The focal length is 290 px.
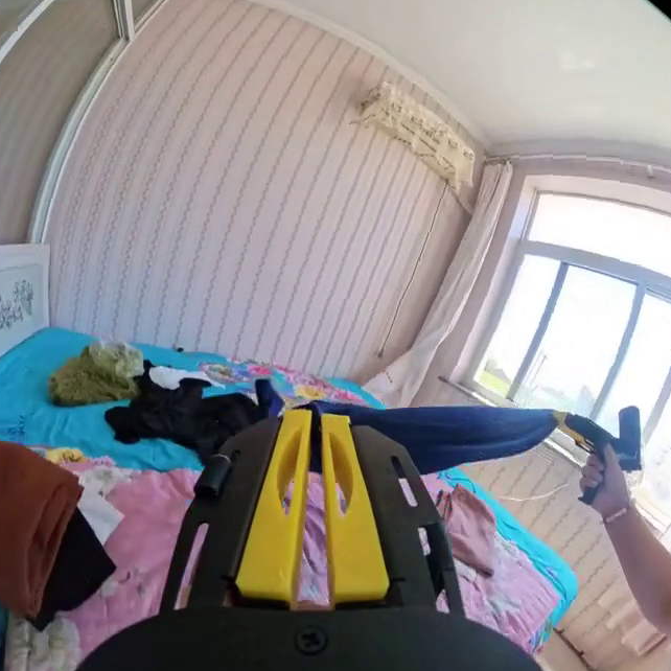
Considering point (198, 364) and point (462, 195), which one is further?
point (462, 195)

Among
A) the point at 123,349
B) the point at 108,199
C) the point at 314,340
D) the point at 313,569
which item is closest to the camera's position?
the point at 313,569

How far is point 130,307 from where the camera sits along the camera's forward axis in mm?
1433

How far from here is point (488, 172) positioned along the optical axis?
2174mm

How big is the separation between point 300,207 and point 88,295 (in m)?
1.31

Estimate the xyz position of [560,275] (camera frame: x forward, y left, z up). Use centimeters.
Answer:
(179.4, -160.7, 52.7)

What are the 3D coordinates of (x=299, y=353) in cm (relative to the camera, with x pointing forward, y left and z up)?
(204.3, 25.0, -12.2)

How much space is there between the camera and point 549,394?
1664 millimetres

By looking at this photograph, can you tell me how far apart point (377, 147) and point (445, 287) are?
3.756 ft

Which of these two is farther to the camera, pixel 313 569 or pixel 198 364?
pixel 198 364

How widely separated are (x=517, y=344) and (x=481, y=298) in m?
0.43

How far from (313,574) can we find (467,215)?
2.66 metres

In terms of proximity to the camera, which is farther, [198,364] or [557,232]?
[557,232]

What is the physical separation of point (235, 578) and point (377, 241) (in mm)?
2148

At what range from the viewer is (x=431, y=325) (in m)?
2.23

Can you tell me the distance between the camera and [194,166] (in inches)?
55.24

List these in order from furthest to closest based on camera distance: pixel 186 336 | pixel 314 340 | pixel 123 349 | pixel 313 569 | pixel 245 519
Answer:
pixel 314 340 → pixel 186 336 → pixel 123 349 → pixel 313 569 → pixel 245 519

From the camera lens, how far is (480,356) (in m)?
2.16

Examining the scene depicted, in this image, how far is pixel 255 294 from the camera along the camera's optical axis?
5.873 feet

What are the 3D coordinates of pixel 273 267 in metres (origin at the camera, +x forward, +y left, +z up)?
(1.791, 0.373, 0.428)

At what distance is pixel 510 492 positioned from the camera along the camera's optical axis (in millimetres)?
1492

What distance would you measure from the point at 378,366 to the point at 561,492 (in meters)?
1.60

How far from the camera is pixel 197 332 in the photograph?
5.517ft
